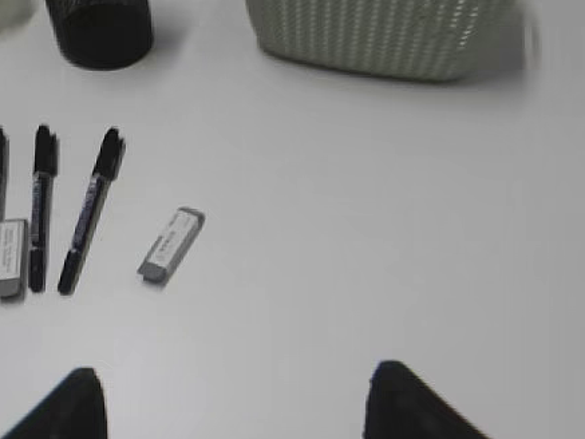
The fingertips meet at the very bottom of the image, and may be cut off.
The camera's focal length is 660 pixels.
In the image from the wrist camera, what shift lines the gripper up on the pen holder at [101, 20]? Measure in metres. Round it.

left 0.09; up 0.05

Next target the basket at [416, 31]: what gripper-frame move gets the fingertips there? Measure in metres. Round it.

right 0.13; up 0.04; forward 0.38

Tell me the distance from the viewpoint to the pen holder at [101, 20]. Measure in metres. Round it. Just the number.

0.48

